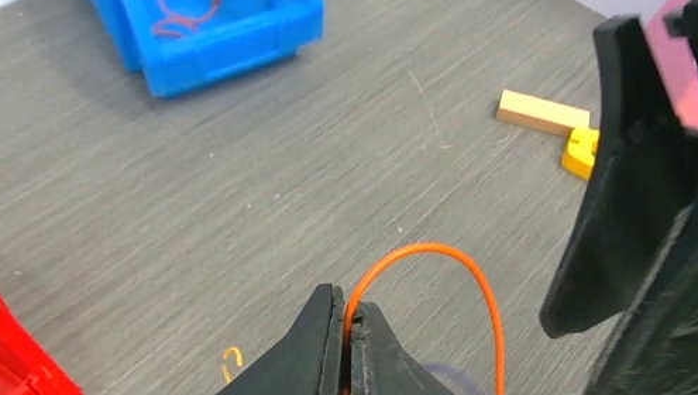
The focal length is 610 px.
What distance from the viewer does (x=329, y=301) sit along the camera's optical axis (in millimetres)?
135

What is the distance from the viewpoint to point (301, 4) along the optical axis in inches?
19.73

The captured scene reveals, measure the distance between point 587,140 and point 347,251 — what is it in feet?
0.726

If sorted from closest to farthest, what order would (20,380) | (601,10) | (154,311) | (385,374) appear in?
(385,374)
(20,380)
(154,311)
(601,10)

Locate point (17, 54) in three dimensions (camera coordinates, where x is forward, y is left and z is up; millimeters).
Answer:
(522, 277, 119)

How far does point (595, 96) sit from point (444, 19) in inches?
6.45

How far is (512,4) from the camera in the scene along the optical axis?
2.091 feet

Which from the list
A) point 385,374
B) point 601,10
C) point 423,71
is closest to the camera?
point 385,374

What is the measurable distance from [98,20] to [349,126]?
25.4 cm

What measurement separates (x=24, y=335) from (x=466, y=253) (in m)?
0.275

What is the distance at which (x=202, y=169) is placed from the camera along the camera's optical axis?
17.87 inches

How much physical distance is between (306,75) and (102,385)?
30.5 cm

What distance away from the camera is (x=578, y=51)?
0.594 meters

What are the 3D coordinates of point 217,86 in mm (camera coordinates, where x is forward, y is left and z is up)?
(515, 109, 91)

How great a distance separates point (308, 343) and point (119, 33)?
1.439 ft

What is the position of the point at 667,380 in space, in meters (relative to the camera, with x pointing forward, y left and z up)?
(0.172, -0.093, -0.053)

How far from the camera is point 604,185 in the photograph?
22.2cm

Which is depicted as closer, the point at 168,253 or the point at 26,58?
the point at 168,253

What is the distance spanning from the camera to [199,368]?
35.3 centimetres

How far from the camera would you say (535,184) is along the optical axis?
0.474 meters

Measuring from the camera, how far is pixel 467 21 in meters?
0.610

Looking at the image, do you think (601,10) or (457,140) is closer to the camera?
(457,140)
